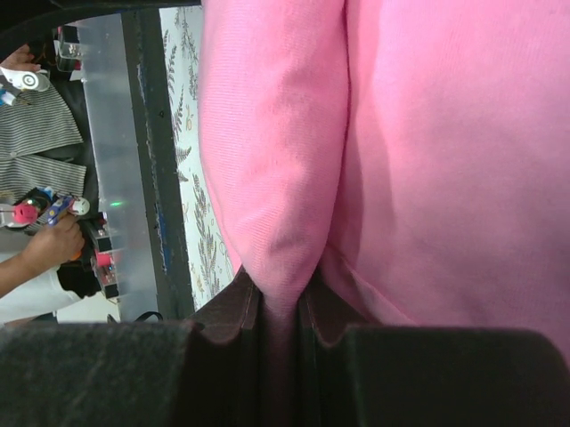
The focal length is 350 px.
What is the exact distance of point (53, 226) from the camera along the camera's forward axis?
0.794 metres

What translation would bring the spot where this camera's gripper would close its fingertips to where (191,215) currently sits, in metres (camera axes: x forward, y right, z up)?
(0.126, -0.072, 0.020)

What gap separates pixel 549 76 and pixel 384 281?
2.59 inches

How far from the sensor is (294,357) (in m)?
0.097

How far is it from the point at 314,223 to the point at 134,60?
33.0 cm

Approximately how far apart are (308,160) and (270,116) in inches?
0.63

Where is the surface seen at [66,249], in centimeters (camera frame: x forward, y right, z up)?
(81.0, -51.2, -7.5)

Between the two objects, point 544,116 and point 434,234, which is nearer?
point 544,116

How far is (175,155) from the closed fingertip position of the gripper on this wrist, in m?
0.179

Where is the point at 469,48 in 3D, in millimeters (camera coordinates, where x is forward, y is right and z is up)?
(81, 43, 39)

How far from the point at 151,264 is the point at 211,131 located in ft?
1.199

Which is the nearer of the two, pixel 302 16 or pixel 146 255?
pixel 302 16

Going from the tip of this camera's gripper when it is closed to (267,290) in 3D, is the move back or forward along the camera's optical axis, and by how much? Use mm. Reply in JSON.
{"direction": "back", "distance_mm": 52}

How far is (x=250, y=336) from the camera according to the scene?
0.074 meters

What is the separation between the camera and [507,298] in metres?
0.083

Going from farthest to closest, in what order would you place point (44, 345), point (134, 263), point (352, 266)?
point (134, 263)
point (352, 266)
point (44, 345)

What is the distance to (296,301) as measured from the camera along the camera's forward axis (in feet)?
0.324

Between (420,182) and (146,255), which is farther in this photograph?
(146,255)

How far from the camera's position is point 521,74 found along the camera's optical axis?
7.4cm

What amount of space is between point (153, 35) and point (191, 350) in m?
0.310

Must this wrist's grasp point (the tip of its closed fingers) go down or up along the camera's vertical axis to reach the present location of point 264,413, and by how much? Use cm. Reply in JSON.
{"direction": "down", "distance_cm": 3.4}

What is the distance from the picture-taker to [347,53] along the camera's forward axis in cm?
10.8

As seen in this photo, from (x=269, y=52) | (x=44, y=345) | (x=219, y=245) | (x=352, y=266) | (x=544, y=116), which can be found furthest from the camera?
(x=219, y=245)

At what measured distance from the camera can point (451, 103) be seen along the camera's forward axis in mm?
86

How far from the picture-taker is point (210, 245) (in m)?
0.253

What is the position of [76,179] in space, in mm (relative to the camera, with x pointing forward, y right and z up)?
(869, -524, 96)

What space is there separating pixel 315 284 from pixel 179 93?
205mm
